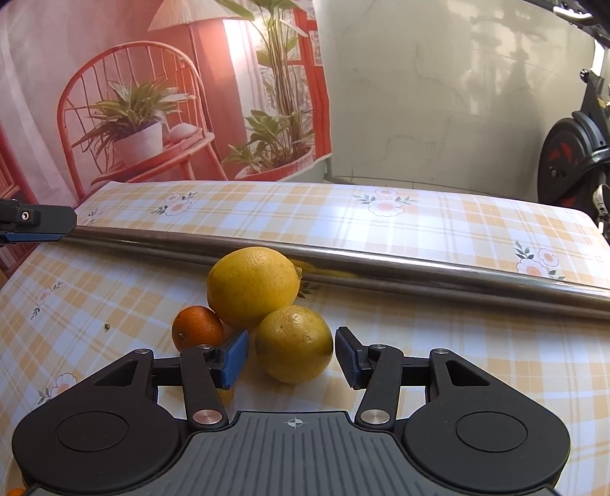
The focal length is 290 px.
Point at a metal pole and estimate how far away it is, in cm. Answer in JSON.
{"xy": [329, 266], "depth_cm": 20.8}
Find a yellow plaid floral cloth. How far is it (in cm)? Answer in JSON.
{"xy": [75, 307], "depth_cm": 24.8}
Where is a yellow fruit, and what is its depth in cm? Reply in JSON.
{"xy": [293, 340], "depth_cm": 14.8}
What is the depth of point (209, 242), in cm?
24.2
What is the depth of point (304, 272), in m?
0.217
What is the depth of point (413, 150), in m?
1.110
